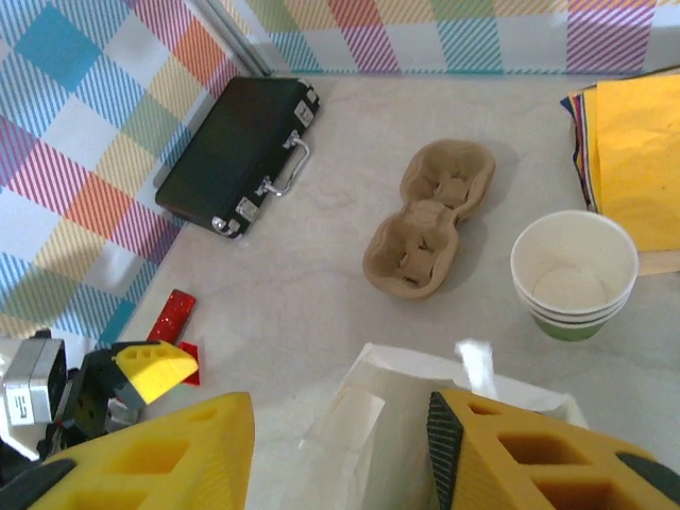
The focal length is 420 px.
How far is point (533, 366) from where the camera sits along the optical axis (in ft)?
1.420

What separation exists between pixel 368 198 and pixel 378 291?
152 mm

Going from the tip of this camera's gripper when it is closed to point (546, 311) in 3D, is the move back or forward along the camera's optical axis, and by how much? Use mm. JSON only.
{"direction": "forward", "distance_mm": 236}

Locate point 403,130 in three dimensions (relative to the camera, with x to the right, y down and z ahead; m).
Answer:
(0.106, -0.196, 0.648)

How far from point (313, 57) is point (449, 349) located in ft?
1.999

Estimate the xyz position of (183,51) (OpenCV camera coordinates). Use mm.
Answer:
(-284, -384, 775)

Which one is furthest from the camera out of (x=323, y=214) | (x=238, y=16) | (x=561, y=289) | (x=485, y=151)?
(x=238, y=16)

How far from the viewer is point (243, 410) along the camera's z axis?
84mm

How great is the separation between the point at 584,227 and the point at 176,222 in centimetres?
73.4

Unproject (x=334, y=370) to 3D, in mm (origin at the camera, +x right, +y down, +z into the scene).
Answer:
(-1, 145, 531)

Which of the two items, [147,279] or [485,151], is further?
[147,279]

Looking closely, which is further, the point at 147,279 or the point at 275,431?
the point at 147,279

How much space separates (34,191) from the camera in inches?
25.19

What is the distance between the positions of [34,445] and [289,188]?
504mm

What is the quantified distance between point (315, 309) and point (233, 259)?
0.192m

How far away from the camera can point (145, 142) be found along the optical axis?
0.762 m

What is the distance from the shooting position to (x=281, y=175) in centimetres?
71.9

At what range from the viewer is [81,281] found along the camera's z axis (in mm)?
732

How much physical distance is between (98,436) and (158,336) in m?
0.342

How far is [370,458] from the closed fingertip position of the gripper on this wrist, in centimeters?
20.2

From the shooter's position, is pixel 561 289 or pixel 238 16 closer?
pixel 561 289

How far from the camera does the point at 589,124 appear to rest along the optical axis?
451mm

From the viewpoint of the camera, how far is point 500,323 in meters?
0.465

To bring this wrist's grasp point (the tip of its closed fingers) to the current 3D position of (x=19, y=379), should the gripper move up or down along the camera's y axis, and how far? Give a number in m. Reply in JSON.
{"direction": "down", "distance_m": 0.041}

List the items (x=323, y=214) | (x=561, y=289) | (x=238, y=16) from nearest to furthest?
(x=561, y=289) < (x=323, y=214) < (x=238, y=16)

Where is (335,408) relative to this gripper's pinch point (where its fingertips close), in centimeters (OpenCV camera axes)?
(-0.1, 5.3, 14.9)

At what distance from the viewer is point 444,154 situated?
1.760 ft
